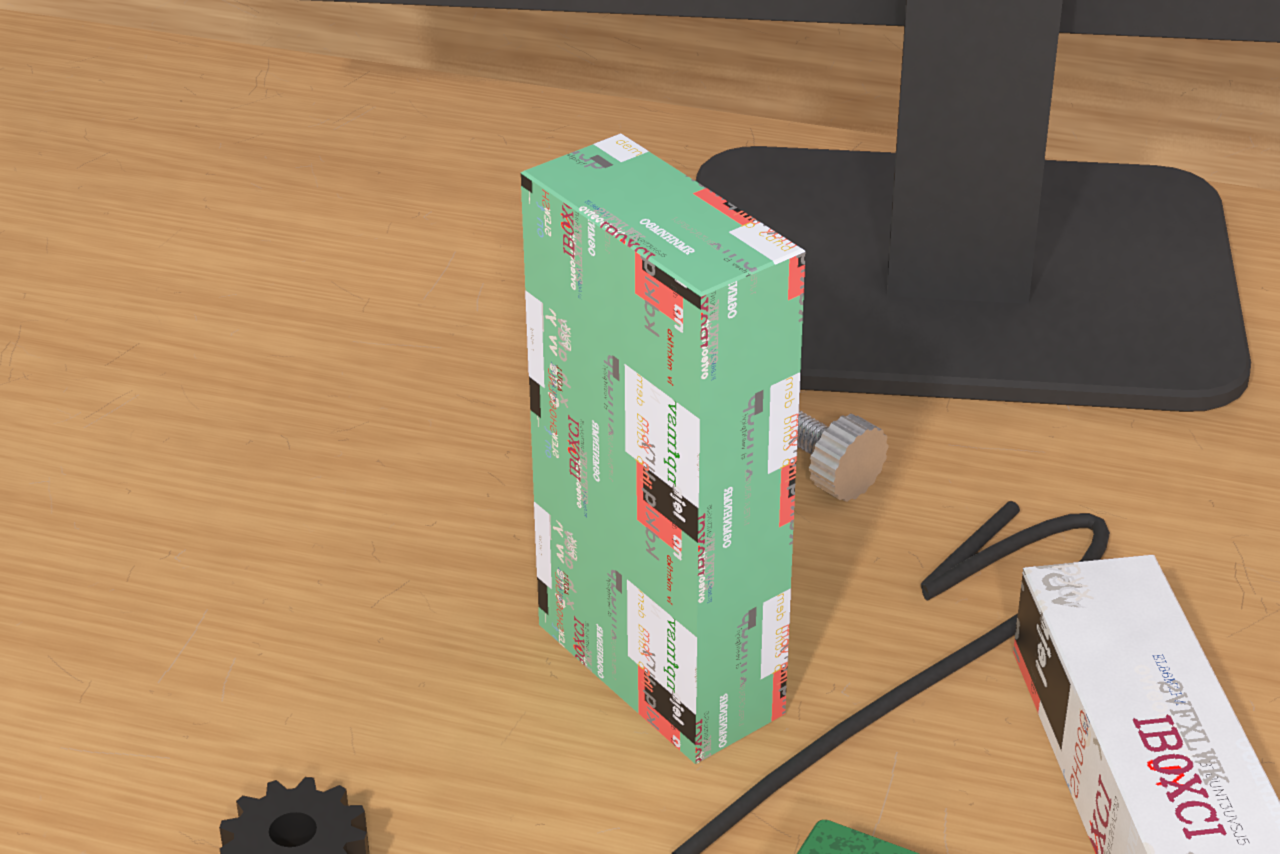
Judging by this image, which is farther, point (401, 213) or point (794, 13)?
point (401, 213)

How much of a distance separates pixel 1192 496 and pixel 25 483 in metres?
0.416

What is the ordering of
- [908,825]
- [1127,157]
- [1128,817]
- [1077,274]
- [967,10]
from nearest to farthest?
[1128,817]
[908,825]
[967,10]
[1077,274]
[1127,157]

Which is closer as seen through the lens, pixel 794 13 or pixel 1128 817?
pixel 1128 817

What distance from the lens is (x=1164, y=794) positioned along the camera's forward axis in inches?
25.79

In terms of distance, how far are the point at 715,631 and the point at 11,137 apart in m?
0.497

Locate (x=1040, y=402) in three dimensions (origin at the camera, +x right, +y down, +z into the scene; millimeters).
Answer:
(149, -9, 867)

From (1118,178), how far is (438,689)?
40.4 centimetres

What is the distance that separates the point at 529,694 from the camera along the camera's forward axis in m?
0.744

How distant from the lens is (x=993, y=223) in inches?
34.92

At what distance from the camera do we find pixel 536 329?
0.695 metres

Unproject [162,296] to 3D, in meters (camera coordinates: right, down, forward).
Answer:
(-0.191, -0.052, 0.932)

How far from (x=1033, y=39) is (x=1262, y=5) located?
87 mm

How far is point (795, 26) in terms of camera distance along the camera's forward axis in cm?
118.3

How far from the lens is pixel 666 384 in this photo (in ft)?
2.121

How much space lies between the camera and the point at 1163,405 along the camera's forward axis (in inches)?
33.95

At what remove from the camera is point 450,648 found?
0.762 meters
